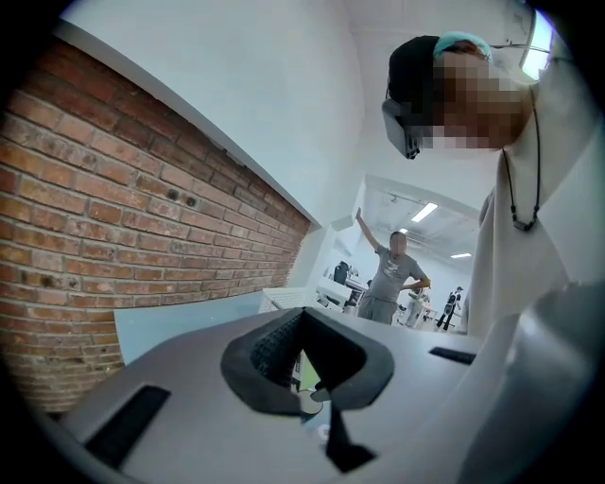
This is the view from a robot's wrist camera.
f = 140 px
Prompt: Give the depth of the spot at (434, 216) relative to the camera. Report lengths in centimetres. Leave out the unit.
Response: 301.3

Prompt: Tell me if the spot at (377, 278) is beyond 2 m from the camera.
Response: No.

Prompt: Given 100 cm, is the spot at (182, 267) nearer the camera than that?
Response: Yes.

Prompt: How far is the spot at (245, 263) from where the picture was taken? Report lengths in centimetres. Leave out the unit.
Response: 80.3

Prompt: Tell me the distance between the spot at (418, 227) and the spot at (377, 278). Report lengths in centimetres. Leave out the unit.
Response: 394.9

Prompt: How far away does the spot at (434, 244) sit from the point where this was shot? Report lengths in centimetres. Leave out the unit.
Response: 426.8

